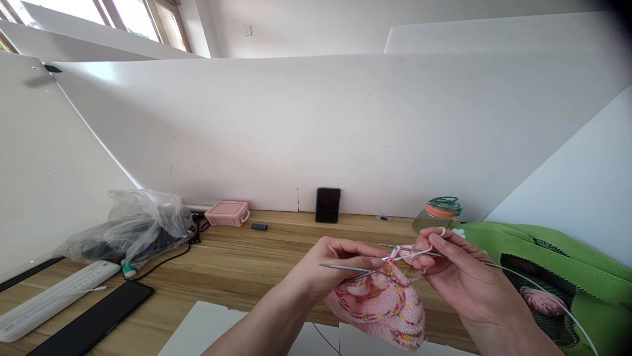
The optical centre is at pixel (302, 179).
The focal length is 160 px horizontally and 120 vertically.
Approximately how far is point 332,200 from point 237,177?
1.734 feet

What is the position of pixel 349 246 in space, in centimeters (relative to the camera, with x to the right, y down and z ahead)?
(6.2, 11.6, 20.5)

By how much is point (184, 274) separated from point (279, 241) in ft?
0.801

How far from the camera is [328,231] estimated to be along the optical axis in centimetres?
50.5

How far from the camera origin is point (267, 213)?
1.985ft

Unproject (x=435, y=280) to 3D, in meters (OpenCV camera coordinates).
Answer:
(0.169, 0.167, 0.196)

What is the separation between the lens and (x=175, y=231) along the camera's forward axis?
0.417 m

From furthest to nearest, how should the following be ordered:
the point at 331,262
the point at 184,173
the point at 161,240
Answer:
the point at 184,173 → the point at 161,240 → the point at 331,262

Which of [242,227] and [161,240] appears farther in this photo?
[242,227]

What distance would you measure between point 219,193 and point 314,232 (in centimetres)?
47.8

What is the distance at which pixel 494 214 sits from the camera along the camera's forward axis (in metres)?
0.500

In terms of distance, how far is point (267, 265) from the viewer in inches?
15.57

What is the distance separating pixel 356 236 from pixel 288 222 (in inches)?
9.08

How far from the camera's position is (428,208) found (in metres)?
0.459

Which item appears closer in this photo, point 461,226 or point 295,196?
point 461,226

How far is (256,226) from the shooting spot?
51.5 cm

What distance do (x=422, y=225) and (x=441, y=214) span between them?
7.3 centimetres

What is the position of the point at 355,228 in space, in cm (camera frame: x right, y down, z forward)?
(17.7, 21.1, 51.9)

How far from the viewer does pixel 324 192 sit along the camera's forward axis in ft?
1.701

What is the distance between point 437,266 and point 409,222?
39.5cm

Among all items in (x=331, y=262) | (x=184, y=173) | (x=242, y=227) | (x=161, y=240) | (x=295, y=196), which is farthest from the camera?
(x=184, y=173)

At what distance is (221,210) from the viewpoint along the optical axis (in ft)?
1.717

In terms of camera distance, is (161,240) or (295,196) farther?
(295,196)
